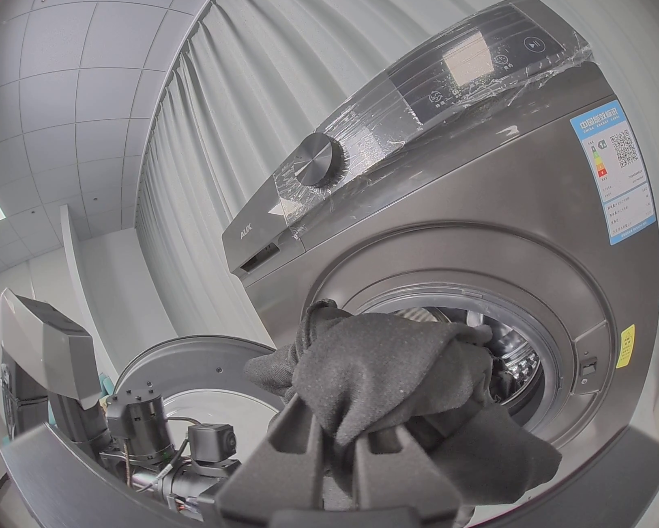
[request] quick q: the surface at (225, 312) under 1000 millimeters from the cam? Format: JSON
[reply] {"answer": false}
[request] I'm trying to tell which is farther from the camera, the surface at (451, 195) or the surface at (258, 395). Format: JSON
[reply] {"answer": "surface at (258, 395)"}
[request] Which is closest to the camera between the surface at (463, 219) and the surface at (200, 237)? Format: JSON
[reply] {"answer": "surface at (463, 219)"}
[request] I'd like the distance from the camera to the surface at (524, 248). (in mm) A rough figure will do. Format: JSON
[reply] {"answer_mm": 142}
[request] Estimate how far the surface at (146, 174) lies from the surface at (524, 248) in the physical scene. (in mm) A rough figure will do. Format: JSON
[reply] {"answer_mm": 3662}
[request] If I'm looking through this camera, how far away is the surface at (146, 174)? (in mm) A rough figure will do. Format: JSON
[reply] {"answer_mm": 2251}
